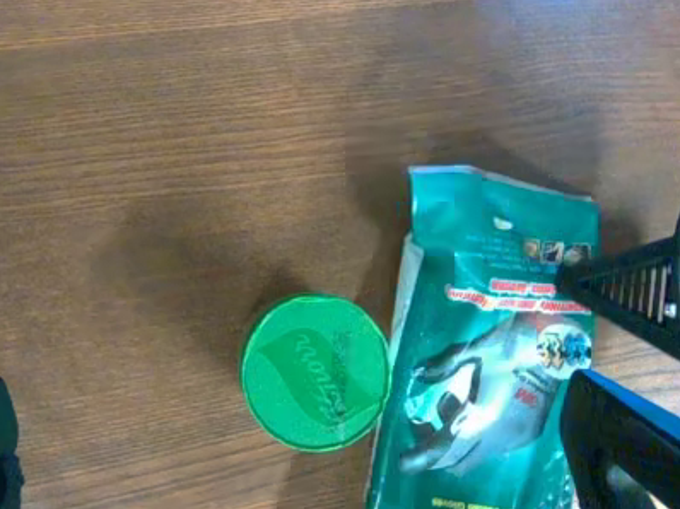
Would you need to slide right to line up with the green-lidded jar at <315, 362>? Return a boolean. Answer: true
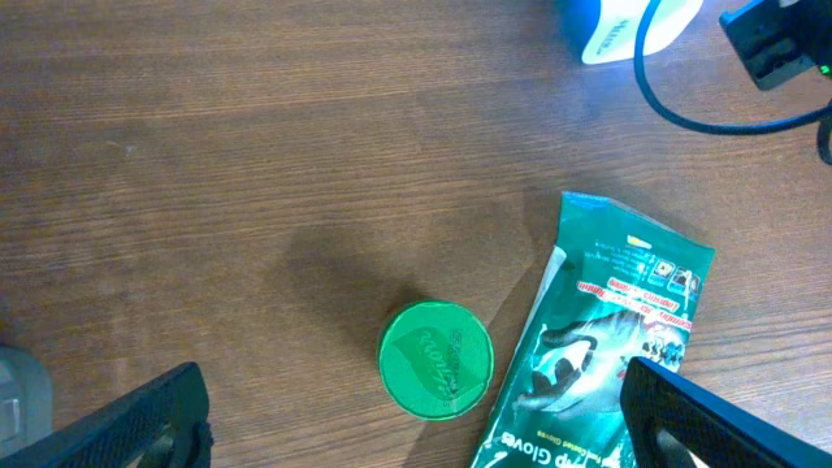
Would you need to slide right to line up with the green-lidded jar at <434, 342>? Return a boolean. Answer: true
